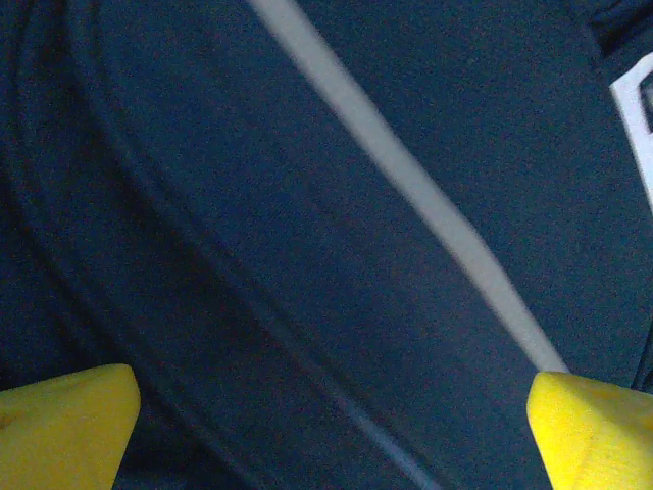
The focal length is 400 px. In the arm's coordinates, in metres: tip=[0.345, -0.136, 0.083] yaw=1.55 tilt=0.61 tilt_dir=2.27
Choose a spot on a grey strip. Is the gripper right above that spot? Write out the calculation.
Grey strip: at (282, 15)
Spot straight below the gripper: (287, 351)
Gap right in the image ≈ 0.000 m
Gap up in the image ≈ 0.097 m
Image right, in the arm's axes = (cos(yaw), sin(yaw)) = (cos(1.55), sin(1.55)) = (0.021, 1.000)
Image up, in the arm's axes = (-sin(yaw), cos(yaw)) = (-1.000, 0.021)
Move = gap right × image right + gap up × image up = 0.000 × (0.021, 1.000) + 0.097 × (-1.000, 0.021) = (-0.097, 0.002) m
Goal = tip + move = (0.345, -0.136) + (-0.097, 0.002) = (0.248, -0.134) m
Length of the move = √((-0.097)² + 0.002²) = 0.097 m
Lined up (within 0.02 m)? 0.097 ≥ 0.02, so no
